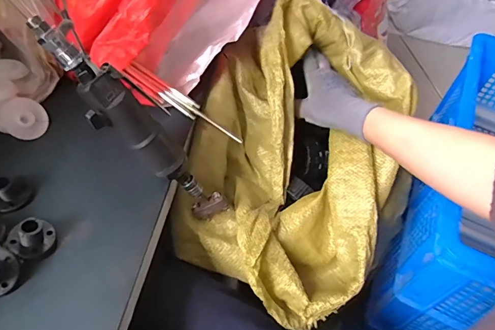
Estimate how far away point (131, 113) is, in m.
0.387
